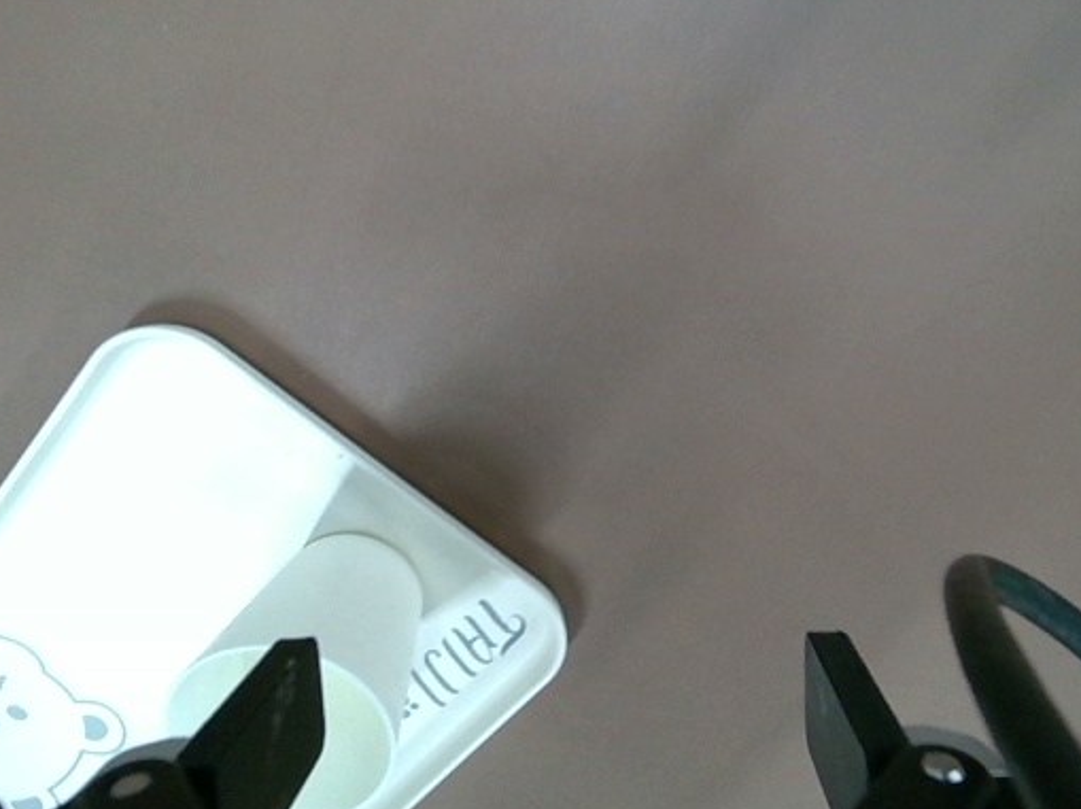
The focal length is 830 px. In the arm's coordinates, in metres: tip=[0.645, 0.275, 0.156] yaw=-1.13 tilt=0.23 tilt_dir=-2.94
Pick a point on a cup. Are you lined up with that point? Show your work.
Cup: pixel (349, 593)
Going straight down, the gripper lands at: (605, 370)
Offset right in the image: about -0.091 m
Offset up in the image: about -0.071 m
Image right, in the arm's axes = (cos(yaw), sin(yaw)) = (cos(-1.13), sin(-1.13)) = (0.427, -0.904)
Image up, in the arm's axes = (-sin(yaw), cos(yaw)) = (0.904, 0.427)
Move = offset right * image right + offset up * image up = -0.091 * (0.427, -0.904) + (-0.071) * (0.904, 0.427) = (-0.103, 0.052) m
Goal = tip + move = (0.645, 0.275) + (-0.103, 0.052) = (0.542, 0.327) m
Distance to move = sqrt((-0.103)^2 + 0.052^2) = 0.115 m
Lined up (within 0.02 m)? 0.115 >= 0.02, so no
